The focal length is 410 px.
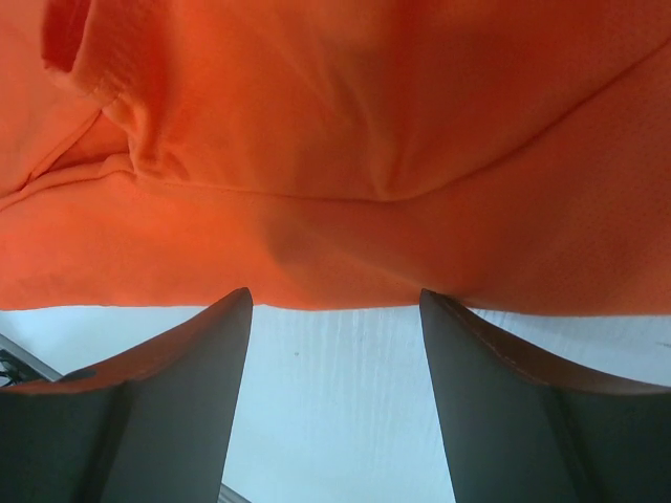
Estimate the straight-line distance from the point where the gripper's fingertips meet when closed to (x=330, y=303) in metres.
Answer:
0.03

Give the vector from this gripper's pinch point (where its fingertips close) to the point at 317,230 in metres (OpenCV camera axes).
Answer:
(-0.006, -0.028, 0.002)

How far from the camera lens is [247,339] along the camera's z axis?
5.78 inches

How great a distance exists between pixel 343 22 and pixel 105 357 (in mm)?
379

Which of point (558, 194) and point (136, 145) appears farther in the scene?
point (136, 145)

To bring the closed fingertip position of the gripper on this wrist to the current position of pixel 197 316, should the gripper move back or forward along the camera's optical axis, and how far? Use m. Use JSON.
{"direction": "back", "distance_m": 0.034}

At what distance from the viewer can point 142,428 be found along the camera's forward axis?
0.228ft

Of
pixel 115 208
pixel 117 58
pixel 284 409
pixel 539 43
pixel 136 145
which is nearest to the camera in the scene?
pixel 539 43

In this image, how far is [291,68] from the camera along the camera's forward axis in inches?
4.90

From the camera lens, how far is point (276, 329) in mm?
211

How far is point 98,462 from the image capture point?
0.199 feet

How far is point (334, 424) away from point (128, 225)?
0.522ft

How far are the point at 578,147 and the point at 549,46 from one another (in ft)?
0.08

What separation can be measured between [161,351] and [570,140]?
0.11 meters

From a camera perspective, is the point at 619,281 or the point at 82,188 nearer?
the point at 619,281

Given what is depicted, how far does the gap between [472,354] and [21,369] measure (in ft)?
2.18

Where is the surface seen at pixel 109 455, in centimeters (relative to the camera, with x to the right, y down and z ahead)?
(-3.4, 3.0, 6.1)

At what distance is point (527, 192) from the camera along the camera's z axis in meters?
0.11

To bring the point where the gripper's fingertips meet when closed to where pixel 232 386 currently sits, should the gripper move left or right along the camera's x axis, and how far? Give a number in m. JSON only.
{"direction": "left", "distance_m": 0.031}

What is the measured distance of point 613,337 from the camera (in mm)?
125

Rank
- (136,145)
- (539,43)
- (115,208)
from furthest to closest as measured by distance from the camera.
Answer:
1. (115,208)
2. (136,145)
3. (539,43)

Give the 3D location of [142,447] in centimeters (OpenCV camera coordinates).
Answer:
(-3.3, 3.3, 6.9)

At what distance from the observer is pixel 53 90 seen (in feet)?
0.63

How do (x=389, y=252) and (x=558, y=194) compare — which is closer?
(x=558, y=194)

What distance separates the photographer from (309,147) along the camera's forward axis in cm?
13.5

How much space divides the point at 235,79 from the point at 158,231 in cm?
10.4

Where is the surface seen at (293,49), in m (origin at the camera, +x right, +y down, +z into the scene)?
(-0.013, -0.061, 0.120)
